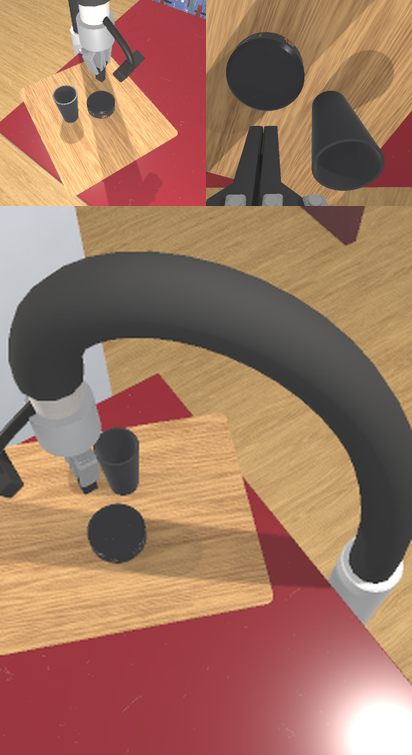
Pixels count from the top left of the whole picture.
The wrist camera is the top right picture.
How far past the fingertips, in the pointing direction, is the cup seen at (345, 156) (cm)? 8.4 cm
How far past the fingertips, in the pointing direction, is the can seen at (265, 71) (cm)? 12.0 cm
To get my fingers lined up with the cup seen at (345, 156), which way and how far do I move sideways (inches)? 3.1 in right
